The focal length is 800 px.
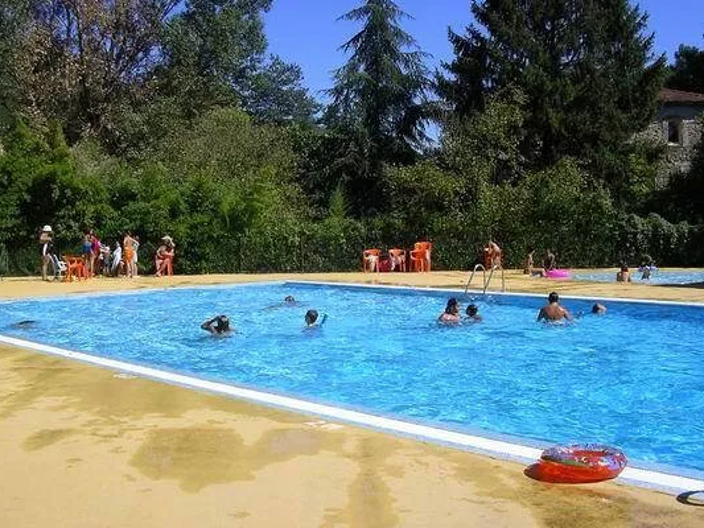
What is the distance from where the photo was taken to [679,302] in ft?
47.3

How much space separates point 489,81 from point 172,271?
50.8 ft

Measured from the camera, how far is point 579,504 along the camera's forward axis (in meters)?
4.15

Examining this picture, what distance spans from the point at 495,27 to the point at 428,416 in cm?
2611

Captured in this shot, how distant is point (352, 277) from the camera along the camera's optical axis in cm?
2163

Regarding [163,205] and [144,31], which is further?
[144,31]

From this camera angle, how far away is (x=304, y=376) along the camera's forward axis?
10.6 m

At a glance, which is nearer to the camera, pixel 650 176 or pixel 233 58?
pixel 650 176

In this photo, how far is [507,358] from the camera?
11805 millimetres

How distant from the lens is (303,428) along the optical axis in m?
5.84

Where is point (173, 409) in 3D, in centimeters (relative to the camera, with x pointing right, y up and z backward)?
(-143, -117, -645)

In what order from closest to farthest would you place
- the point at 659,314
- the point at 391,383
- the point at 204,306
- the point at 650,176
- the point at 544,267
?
1. the point at 391,383
2. the point at 659,314
3. the point at 204,306
4. the point at 544,267
5. the point at 650,176

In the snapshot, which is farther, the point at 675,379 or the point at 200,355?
the point at 200,355

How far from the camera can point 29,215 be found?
23965mm

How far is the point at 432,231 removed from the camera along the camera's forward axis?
25.6m

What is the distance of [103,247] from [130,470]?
19.4 meters

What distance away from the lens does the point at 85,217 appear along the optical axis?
2361 centimetres

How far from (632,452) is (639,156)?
2809 centimetres

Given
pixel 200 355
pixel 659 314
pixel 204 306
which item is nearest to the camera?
pixel 200 355

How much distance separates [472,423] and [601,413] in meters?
1.46

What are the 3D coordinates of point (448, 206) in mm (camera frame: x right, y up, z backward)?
(3272, 1949, -27222)

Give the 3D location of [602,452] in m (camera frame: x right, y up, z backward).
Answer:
(1.56, -1.17, -4.97)

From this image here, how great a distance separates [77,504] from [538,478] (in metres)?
2.54
